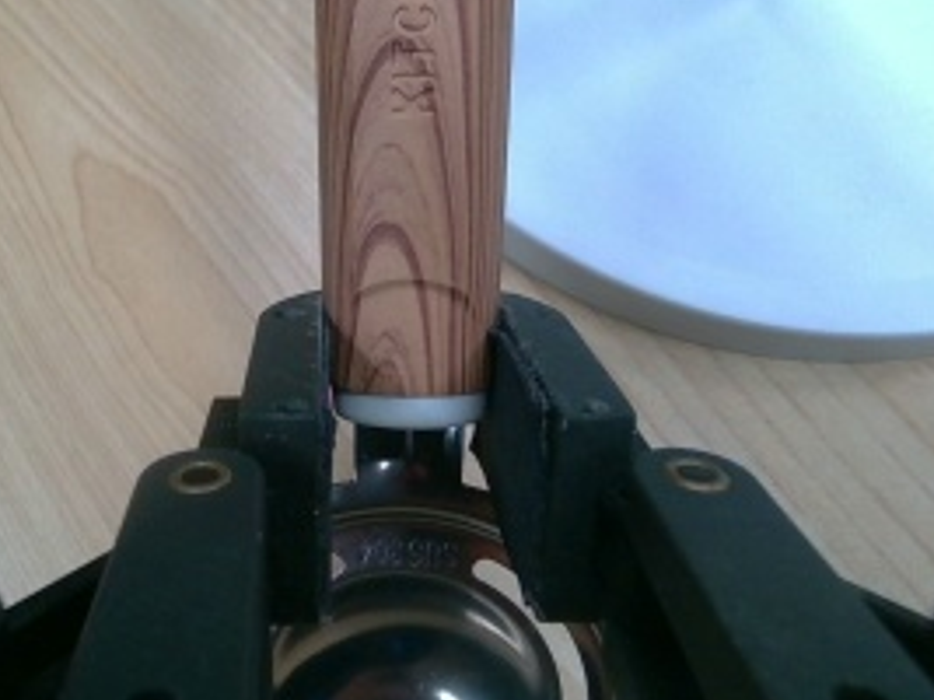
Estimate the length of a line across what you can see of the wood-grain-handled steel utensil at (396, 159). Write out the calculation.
Actual size ≈ 2.3 cm
Opposite edges: (320, 159), (505, 159)
Size in the image = 505 - 320 = 185 px
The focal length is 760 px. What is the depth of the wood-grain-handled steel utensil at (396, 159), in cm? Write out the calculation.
Depth = focal length × actual size / size in the image = 760 × 2.3 / 185 = 9.4 cm
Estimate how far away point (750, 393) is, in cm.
15.2
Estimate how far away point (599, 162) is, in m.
0.163
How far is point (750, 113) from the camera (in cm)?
16.6
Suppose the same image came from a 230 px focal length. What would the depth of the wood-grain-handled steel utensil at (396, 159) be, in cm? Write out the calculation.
Depth = focal length × actual size / size in the image = 230 × 2.3 / 185 = 2.9 cm
